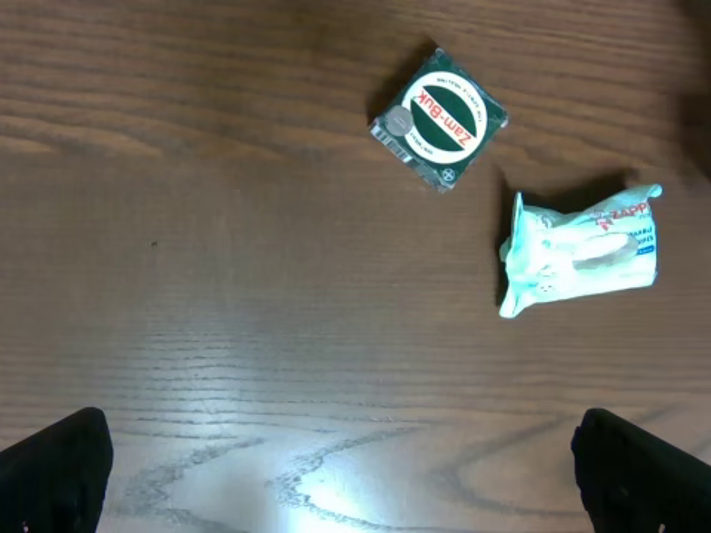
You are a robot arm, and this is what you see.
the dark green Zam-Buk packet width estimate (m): 0.062
